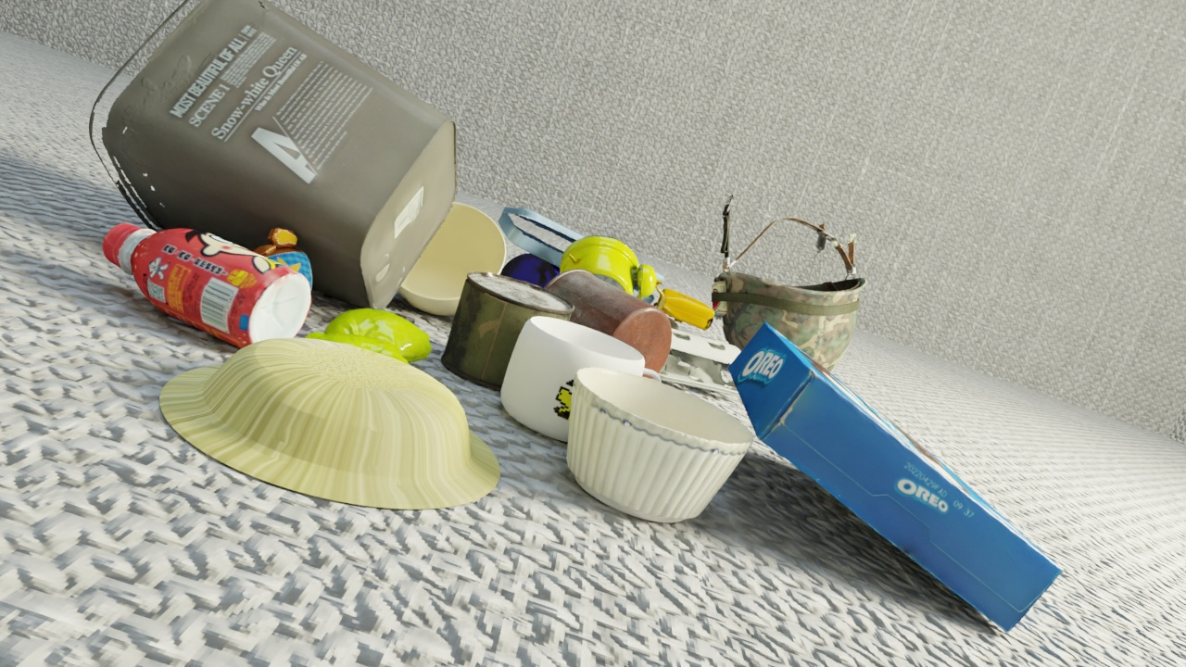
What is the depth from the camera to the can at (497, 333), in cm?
68.5
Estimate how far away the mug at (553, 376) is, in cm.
61.7
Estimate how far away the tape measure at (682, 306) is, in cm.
98.1
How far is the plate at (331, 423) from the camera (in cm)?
47.0
